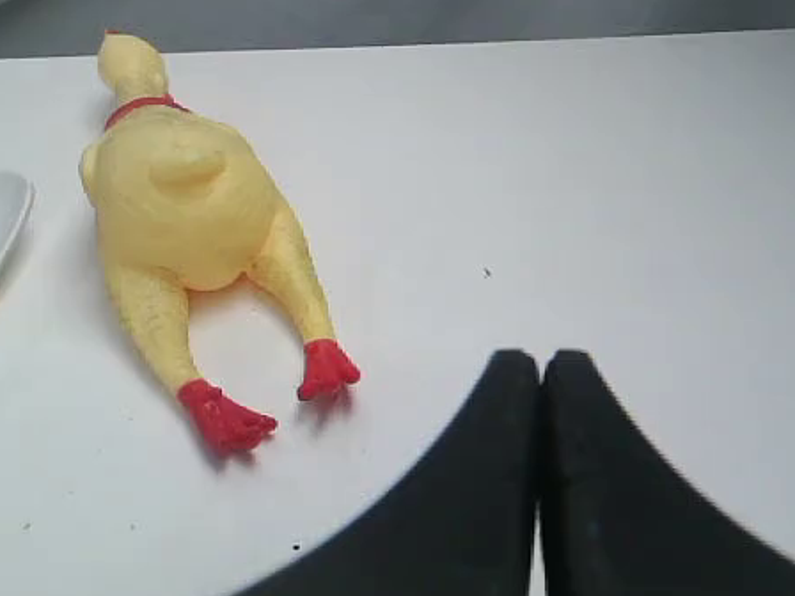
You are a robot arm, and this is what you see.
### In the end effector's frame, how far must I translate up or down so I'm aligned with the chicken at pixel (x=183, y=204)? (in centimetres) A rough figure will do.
6 cm down

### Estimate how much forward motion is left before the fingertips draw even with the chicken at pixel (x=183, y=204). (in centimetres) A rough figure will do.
26 cm

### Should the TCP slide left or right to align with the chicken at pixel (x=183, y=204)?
left

